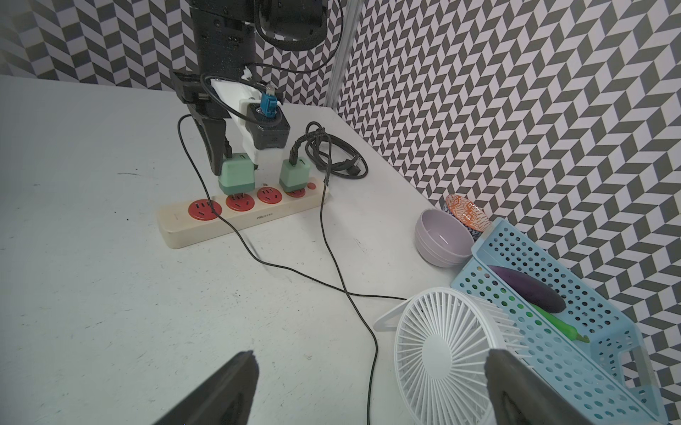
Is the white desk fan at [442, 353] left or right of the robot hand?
right
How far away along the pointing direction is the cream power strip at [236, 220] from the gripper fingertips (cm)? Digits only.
24
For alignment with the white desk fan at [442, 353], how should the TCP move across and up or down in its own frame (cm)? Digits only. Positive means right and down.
(8, 12)
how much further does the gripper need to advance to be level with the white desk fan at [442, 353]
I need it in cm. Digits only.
9
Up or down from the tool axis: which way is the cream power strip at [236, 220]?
down
